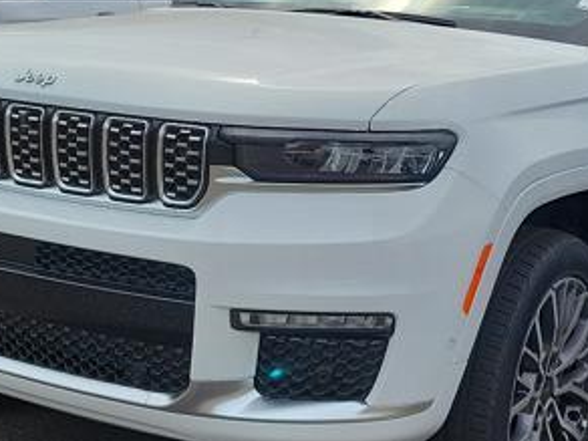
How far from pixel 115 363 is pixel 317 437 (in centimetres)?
52

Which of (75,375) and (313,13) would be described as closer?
(75,375)

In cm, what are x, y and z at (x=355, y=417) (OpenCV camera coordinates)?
(14, 44, 268)

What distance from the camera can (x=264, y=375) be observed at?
106 inches

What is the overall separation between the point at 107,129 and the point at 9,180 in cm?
38

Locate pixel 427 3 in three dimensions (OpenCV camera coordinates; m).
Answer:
(0.42, -0.68, 3.76)

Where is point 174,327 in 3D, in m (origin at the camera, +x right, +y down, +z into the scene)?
(-0.26, 0.24, 2.70)

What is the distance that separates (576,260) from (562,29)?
31.4 inches

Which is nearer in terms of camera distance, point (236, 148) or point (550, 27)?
point (236, 148)

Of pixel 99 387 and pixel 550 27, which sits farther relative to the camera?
pixel 550 27

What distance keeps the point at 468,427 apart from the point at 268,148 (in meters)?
0.84

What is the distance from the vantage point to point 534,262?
3.00m

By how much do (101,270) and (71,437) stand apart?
1.28m

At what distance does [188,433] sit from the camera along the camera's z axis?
275 cm

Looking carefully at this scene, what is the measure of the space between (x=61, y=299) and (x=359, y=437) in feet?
2.49

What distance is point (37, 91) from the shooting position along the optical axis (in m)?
2.92

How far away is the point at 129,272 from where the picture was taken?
276 centimetres

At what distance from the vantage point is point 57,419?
406cm

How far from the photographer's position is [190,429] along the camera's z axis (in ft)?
8.99

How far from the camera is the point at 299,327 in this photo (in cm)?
264

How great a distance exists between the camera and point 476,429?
9.45 ft
